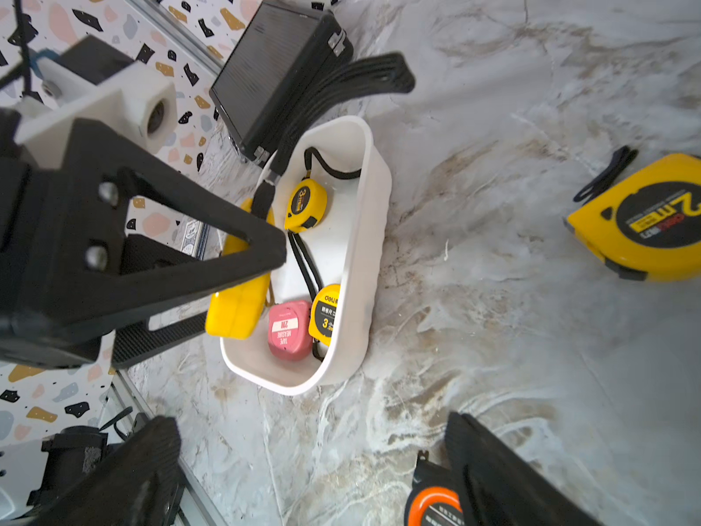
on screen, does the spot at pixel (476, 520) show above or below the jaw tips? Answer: below
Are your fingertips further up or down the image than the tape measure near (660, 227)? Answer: down
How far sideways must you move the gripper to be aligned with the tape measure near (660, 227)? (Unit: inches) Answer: right by 7 in
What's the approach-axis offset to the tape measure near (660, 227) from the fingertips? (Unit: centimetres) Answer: 8 cm
